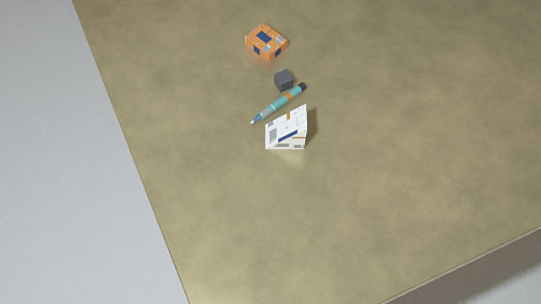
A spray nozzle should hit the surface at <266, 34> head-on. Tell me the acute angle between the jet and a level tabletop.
approx. 90°
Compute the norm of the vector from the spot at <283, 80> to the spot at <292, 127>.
approx. 0.112 m
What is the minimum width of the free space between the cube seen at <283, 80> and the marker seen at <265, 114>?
approx. 0.006 m
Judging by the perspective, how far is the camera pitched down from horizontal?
approx. 62°
